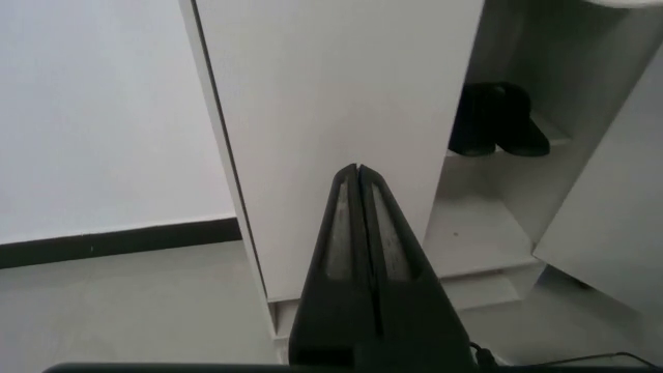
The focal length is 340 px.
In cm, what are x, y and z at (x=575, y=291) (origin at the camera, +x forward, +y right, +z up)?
(83.5, 61.1, -25.1)

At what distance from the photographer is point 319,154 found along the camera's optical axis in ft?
1.471

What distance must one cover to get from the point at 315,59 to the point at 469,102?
399mm

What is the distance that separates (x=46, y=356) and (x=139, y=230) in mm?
306

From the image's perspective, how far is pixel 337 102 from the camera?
39.9cm

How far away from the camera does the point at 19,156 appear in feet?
2.180

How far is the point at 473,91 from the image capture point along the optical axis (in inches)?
25.84

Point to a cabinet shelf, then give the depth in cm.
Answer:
[485,168], 89.7 cm

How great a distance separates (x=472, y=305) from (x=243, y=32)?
74.8 cm

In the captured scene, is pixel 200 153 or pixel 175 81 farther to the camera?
pixel 200 153

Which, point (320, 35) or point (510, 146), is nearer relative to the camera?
point (320, 35)

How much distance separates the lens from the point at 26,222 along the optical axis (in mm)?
772

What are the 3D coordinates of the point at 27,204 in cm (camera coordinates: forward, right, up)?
(74.2, -67.8, -3.0)

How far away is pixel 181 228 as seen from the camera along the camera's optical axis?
33.66 inches

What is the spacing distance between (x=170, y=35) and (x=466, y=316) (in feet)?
2.734

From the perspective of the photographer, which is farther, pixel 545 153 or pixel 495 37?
pixel 495 37

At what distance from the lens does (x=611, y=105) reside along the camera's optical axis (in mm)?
520

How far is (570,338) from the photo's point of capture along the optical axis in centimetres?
75.6
